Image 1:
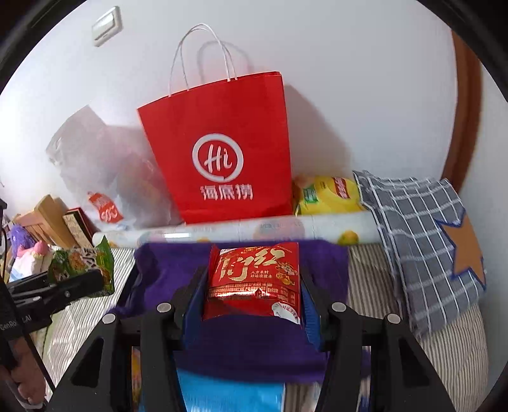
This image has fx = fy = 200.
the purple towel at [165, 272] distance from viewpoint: 12.6 in
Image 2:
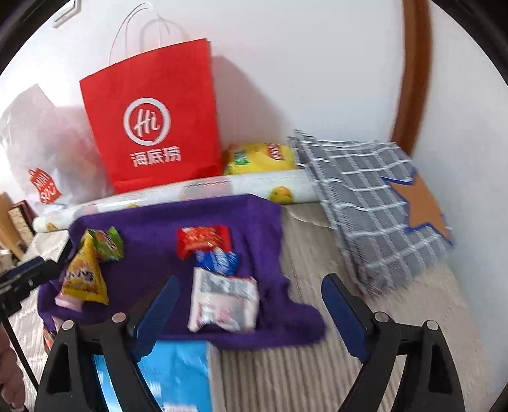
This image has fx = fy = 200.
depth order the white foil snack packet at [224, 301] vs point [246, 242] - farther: point [246, 242]
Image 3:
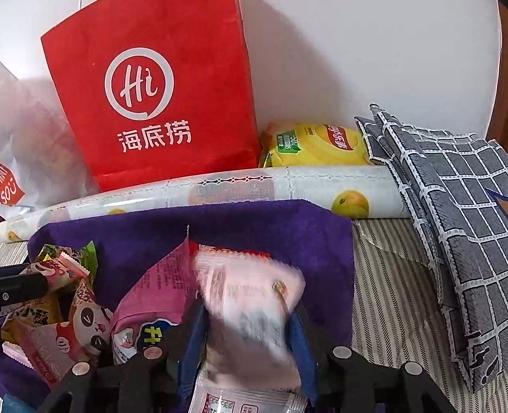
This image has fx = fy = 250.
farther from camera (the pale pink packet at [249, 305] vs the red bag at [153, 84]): the red bag
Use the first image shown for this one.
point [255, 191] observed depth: 12.6 in
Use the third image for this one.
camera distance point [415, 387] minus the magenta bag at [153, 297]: -2.9 in
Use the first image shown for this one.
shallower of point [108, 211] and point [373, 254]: point [373, 254]
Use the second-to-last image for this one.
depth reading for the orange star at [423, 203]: 11.1 in
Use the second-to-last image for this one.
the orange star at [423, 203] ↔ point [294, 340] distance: 13.1 in
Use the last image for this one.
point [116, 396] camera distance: 2.1 in
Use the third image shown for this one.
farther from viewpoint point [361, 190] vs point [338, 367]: point [361, 190]
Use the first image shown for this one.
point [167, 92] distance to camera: 11.8 in
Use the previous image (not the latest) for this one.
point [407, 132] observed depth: 15.4 in
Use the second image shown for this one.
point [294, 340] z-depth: 6.5 in
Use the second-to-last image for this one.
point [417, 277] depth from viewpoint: 8.3 in
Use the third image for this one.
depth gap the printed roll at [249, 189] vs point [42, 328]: 5.1 in
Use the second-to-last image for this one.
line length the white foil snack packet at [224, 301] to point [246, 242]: 3.8 in
